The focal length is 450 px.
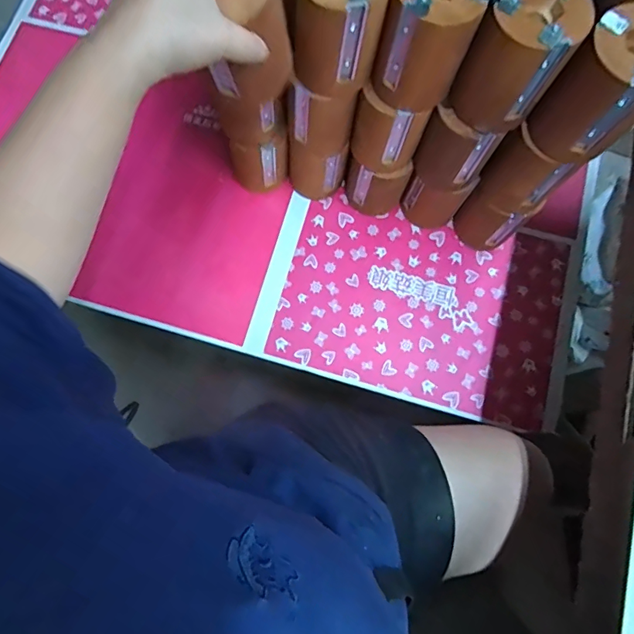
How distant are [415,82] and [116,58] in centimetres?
28.1

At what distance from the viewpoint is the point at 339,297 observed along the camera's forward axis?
616 millimetres

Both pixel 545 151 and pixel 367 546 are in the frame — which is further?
pixel 545 151

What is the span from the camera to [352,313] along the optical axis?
2.008 ft

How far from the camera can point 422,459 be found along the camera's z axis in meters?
0.448

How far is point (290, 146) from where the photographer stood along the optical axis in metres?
0.584

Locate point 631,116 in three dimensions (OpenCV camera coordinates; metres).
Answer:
(0.261, -0.166, 0.398)

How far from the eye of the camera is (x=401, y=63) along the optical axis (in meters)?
0.419

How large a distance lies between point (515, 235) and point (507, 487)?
361mm

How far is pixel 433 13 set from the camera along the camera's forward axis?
0.368 m

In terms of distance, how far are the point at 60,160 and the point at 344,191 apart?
45.6cm

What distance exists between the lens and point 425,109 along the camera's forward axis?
46.5 centimetres

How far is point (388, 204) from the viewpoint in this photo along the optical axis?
65.1 cm

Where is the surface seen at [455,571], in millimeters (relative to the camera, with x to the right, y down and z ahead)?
(140, 259, 462)

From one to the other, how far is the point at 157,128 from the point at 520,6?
19.09 inches

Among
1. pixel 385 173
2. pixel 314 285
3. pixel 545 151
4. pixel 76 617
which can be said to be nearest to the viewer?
pixel 76 617

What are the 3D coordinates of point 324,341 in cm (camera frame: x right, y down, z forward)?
(0.9, 3.3, 60.1)

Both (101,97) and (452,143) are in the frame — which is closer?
(101,97)

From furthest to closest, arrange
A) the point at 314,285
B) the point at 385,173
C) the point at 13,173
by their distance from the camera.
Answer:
the point at 314,285 → the point at 385,173 → the point at 13,173

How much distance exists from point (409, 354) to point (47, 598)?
0.524 metres

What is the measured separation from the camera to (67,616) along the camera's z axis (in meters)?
0.116

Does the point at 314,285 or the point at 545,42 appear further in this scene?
the point at 314,285

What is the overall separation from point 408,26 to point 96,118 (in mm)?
276
